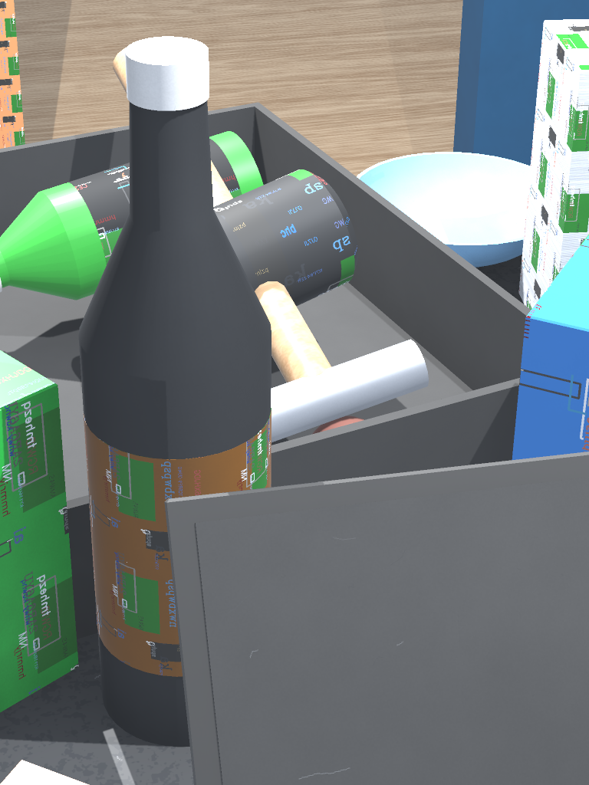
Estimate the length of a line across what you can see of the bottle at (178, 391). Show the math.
Actual span ≈ 7.4 cm
Endpoints: (82, 391), (271, 391)
Apparent span = 271 - 82 = 189 px
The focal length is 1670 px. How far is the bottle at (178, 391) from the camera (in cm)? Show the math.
Distance from the camera = focal length · actual span / apparent span = 1670 · 7.4 / 189 = 65.4 cm
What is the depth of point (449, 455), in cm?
84.0
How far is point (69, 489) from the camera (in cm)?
88.2
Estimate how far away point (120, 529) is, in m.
0.670
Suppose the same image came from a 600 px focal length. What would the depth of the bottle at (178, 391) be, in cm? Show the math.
Distance from the camera = focal length · actual span / apparent span = 600 · 7.4 / 189 = 23.5 cm
